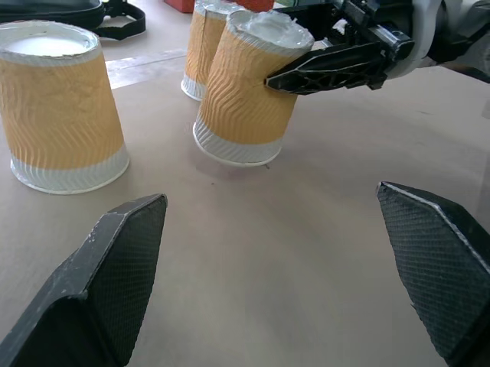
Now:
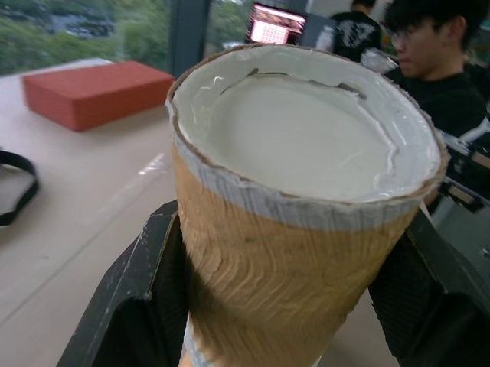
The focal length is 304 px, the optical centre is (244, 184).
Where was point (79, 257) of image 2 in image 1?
[154, 64]
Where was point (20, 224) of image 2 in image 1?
[124, 42]
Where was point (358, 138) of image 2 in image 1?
out of view
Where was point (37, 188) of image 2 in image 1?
[142, 28]
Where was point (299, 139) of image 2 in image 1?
out of view
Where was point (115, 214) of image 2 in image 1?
hidden
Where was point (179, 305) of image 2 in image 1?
on the gripper
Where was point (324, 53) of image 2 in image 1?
out of view
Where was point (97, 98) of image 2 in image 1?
out of view
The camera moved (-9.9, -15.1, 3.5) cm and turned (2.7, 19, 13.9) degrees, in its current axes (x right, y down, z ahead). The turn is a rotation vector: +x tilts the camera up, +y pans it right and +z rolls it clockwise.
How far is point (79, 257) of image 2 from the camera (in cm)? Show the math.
Match in image 1: (154, 64)
Lens distortion: small
With the camera's turn undone = (154, 64) rotated by (-2.7, -19, -13.9) degrees = (-1, 102)
Disparity in y = 102 - 257 = -155 px
Pixels from centre = 102 - 184 = -82 px
Depth = (focal length × move down - pixels from centre × move ahead) / disparity = (304 × (-15.1) - (-82) × 3.5) / (-155) = (-4590.4 - (-287)) / (-155) = -4303.4 / (-155) = 27.8 cm
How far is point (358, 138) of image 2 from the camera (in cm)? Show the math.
Match in image 1: out of view, so can't triangulate
Depth by eye ≈ 7.0 cm
